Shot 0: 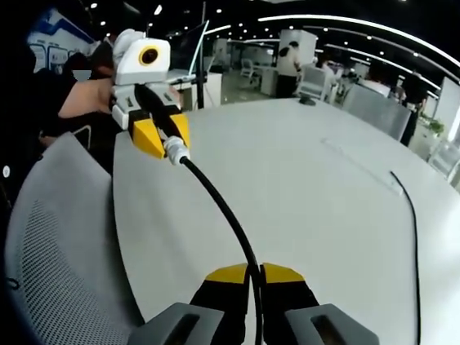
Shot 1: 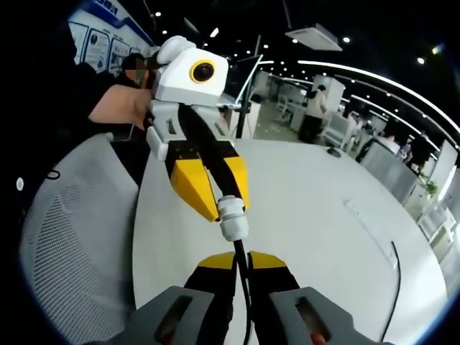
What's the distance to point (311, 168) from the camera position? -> Around 0.558 m.
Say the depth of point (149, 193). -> The depth is 0.310 m.
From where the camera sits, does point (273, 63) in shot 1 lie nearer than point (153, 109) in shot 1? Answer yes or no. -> no
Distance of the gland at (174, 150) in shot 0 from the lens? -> 0.154 m, roughly.
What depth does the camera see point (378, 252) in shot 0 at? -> Its depth is about 0.186 m.
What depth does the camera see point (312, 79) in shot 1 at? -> It's roughly 4.631 m from the lens.
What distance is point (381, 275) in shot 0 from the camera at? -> Somewhere near 0.151 m.
